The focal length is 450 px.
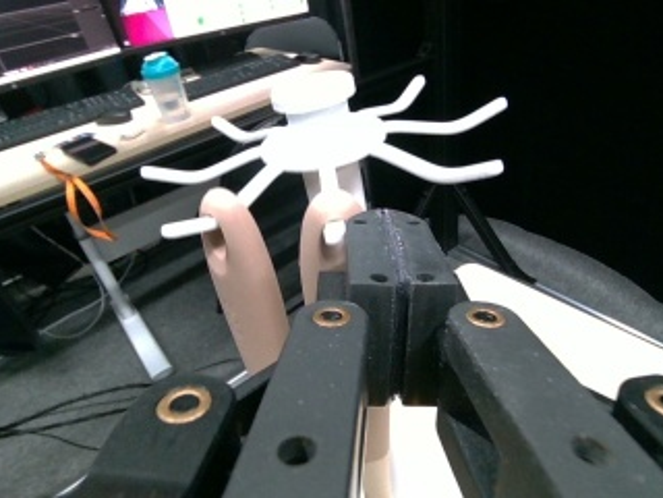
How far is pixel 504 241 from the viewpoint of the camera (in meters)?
1.706

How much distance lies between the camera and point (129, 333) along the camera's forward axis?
1626mm

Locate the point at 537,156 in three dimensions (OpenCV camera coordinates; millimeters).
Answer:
(650, -290, 1383)

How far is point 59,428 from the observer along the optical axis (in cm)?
137.9

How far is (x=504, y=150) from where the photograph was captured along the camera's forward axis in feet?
4.811

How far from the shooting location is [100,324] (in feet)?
5.698

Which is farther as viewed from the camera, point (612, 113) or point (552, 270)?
point (552, 270)

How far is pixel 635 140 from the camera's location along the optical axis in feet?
3.749

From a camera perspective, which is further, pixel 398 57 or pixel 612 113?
pixel 398 57

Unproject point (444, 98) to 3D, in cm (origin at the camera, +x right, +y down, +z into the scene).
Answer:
(35.6, -47.1, 139.5)

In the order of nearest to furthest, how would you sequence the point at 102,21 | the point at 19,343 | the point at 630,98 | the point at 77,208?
1. the point at 77,208
2. the point at 630,98
3. the point at 102,21
4. the point at 19,343

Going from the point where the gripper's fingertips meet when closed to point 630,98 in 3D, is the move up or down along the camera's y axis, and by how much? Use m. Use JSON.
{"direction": "up", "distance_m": 0.382}

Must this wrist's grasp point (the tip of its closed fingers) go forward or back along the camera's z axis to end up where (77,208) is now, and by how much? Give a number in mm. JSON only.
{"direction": "forward", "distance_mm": 790}

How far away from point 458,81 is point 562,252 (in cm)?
73.0

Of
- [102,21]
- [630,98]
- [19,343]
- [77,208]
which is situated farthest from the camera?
[19,343]

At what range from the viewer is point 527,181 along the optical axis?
1.461 metres

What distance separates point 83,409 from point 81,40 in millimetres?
1107

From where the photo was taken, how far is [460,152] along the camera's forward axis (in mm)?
1596

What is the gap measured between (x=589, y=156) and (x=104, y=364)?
1.683 m

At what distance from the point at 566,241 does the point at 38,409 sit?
1.806 meters

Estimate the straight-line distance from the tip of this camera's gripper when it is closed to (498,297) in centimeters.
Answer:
59.5

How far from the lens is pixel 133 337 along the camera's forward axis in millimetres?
1610

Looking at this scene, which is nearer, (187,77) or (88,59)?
(88,59)

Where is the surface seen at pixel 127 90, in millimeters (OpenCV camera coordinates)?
(-650, -506, 1462)

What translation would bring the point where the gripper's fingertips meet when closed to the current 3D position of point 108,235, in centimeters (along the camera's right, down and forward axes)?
(-47.1, -3.0, 83.1)

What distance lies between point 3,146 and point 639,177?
169.9cm

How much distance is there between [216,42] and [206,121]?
0.670 metres
